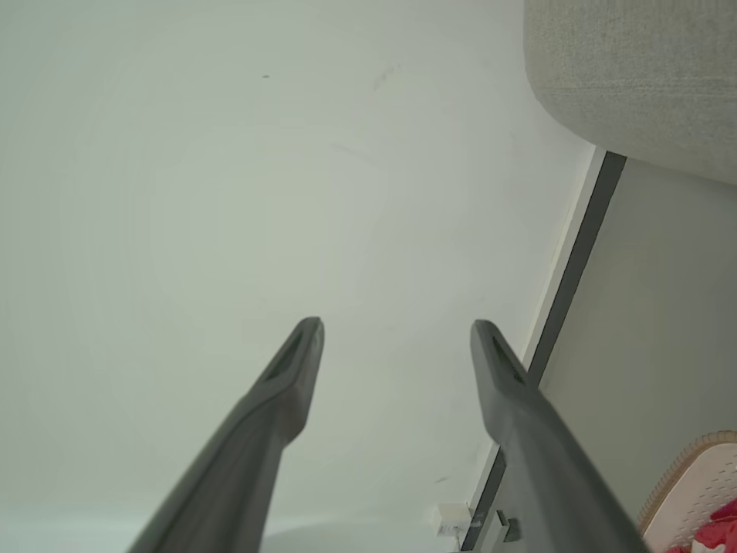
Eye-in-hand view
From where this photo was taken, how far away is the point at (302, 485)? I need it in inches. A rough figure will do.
37 in, roughly.
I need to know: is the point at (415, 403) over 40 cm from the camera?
yes
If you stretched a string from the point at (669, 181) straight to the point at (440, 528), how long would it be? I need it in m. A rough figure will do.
roughly 0.99 m
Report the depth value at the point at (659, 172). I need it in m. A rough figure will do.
Looks like 0.56 m.
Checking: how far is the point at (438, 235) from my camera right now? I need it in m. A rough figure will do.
It's roughly 0.67 m from the lens.
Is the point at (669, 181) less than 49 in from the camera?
yes
